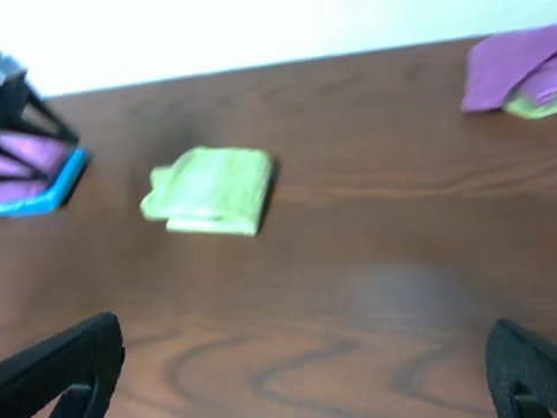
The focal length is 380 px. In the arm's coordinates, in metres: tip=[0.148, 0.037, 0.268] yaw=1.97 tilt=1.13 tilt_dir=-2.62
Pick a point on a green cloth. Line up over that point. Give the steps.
Green cloth: pixel (207, 195)
Going straight down, the gripper lands: below the picture
Offset right in the picture ~ -0.186 m
Offset up in the picture ~ 0.285 m
Picture right, in the arm's axes = (cos(yaw), sin(yaw)) = (cos(1.97), sin(1.97)) = (-0.389, 0.921)
Picture up, in the arm's axes = (-sin(yaw), cos(yaw)) = (-0.921, -0.389)
Move = offset right * picture right + offset up * picture up = -0.186 * (-0.389, 0.921) + 0.285 * (-0.921, -0.389) = (-0.190, -0.282) m
New position = tip + move = (0.148, 0.037) + (-0.190, -0.282) = (-0.042, -0.245) m
Length of the move = sqrt((-0.190)**2 + (-0.282)**2) = 0.340 m
Lined up already (within 0.02 m)? 0.340 >= 0.02, so no
